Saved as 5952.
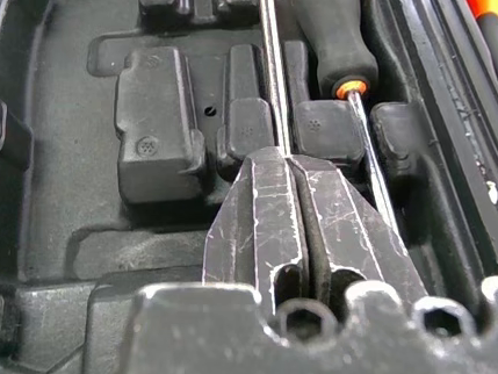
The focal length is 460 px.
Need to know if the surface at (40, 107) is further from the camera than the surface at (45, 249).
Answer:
yes
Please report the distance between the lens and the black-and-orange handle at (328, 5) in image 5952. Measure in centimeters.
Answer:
13.9 cm
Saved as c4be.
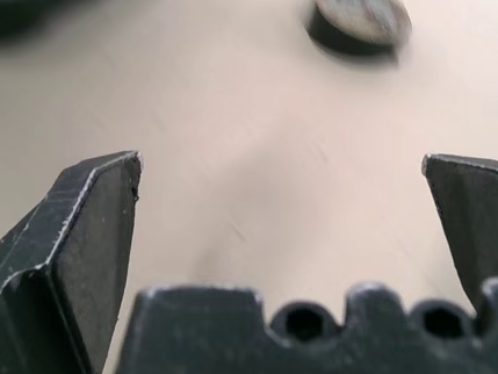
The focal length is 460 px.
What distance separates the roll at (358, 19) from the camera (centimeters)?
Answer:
24.1 cm
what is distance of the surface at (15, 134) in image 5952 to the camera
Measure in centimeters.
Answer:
12.9 cm
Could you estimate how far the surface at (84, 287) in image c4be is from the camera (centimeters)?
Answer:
6.8 cm
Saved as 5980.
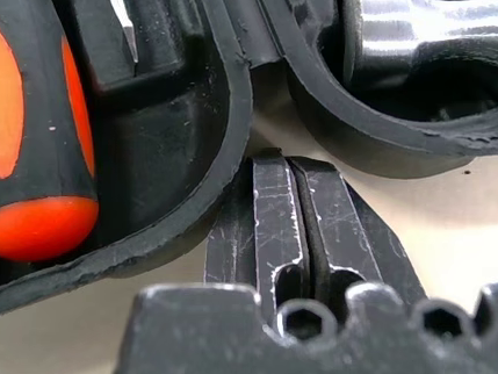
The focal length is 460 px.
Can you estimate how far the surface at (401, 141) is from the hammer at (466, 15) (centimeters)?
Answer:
3.3 cm
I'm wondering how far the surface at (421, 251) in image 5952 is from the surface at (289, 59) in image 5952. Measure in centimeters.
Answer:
6.6 cm
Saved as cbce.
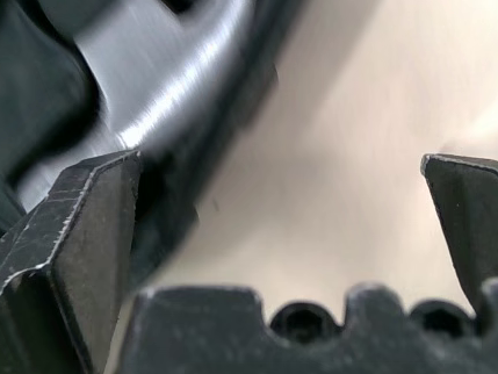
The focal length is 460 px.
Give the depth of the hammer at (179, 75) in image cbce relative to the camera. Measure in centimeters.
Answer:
10.2 cm
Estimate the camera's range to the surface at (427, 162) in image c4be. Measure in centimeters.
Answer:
10.5 cm
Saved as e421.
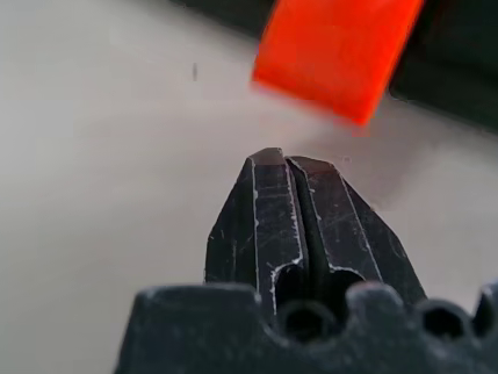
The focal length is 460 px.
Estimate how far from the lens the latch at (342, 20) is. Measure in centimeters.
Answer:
8.3 cm
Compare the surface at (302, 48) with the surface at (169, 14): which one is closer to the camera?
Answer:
the surface at (302, 48)
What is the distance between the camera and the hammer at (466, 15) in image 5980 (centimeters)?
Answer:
9.1 cm
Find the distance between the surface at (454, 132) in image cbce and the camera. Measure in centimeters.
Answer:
11.1 cm
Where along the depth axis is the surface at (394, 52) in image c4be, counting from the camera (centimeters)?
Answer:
24.6 cm
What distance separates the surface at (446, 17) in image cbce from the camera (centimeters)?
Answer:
10.9 cm
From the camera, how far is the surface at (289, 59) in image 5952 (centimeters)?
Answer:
13.6 cm
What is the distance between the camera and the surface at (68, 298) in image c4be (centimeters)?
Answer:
6.2 cm
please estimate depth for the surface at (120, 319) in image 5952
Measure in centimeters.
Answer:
10.0 cm
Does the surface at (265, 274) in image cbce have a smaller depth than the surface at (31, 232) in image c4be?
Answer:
no
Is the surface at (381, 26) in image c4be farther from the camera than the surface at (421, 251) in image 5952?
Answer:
yes
